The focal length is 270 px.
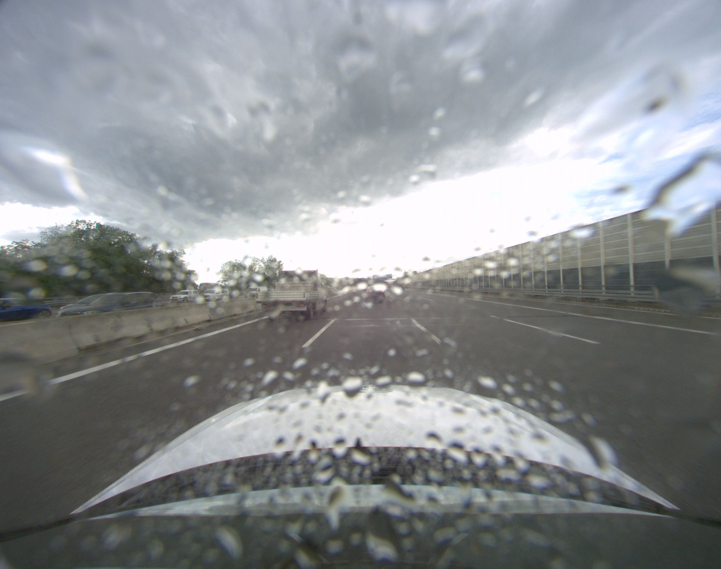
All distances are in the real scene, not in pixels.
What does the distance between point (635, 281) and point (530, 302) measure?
18.3 feet

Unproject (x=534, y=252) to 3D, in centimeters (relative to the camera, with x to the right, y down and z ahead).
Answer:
(1646, -294, 2626)

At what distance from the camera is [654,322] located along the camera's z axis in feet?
30.2

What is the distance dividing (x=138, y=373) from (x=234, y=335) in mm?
3816

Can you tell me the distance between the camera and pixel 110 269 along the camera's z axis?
56027 millimetres

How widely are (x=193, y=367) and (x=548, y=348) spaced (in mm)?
7508

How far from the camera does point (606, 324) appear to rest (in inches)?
364

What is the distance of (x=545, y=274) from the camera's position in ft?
81.4

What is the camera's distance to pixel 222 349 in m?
6.76

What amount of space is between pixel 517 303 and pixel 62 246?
80.2 m

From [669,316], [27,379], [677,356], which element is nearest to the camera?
[27,379]

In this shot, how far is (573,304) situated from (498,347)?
47.8 feet

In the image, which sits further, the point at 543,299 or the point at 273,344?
the point at 543,299

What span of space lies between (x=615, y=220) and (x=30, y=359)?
2657 cm

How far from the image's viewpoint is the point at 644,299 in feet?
47.3

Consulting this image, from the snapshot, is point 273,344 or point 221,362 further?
point 273,344

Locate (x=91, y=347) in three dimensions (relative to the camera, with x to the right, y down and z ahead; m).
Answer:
(-6.88, 1.60, 6.77)

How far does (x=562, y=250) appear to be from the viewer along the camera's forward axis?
2233cm

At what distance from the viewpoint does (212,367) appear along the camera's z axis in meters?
5.17

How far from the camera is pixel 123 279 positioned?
62.4 metres

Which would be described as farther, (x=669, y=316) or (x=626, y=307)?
(x=626, y=307)

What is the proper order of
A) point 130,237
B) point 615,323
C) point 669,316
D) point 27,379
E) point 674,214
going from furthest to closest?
point 130,237 > point 674,214 > point 669,316 > point 615,323 > point 27,379

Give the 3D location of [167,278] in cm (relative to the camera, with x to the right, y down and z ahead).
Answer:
(-5367, -114, 7310)
